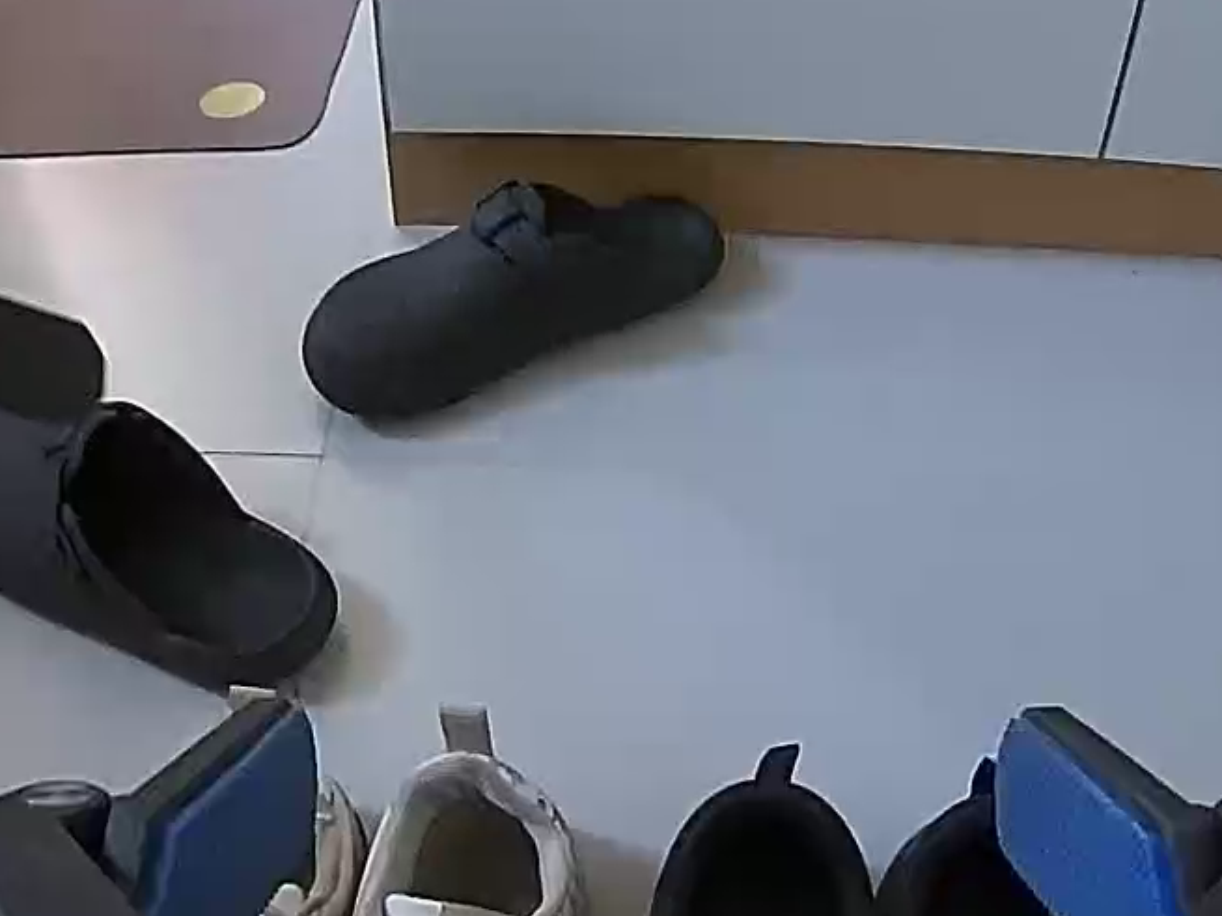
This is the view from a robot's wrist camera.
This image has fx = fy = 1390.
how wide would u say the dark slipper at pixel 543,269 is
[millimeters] About 102 mm.
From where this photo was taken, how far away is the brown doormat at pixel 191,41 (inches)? Estimated at 46.5 in.
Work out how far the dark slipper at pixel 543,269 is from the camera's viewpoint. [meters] Depth: 0.852 m.
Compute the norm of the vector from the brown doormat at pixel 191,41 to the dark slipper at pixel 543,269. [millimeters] Around 547 mm, point to point.
